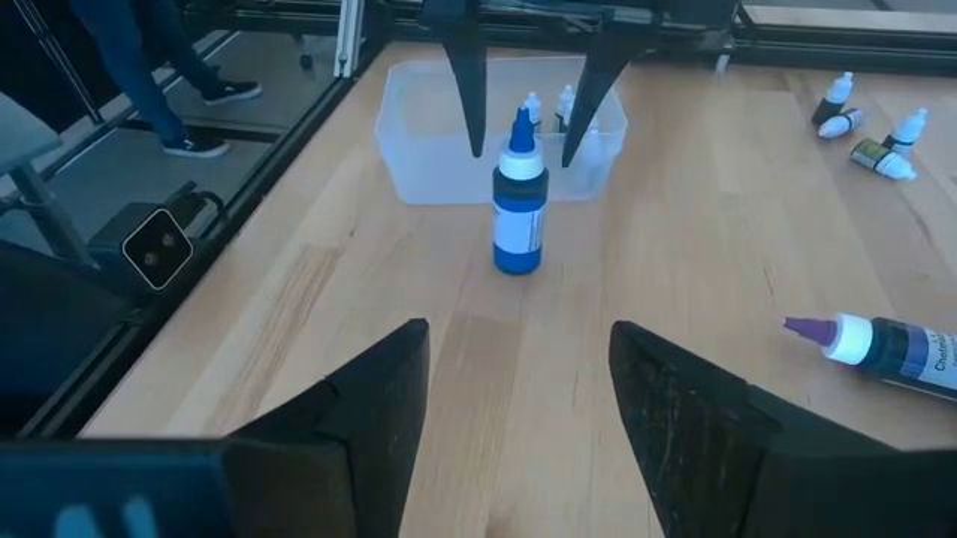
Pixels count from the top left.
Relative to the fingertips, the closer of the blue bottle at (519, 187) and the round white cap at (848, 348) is the blue bottle.
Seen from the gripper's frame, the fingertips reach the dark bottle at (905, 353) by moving 8.6 inches right, 3.1 inches down and 5.0 inches forward.
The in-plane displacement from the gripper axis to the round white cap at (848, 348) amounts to 7.8 inches right and 3.2 inches down.
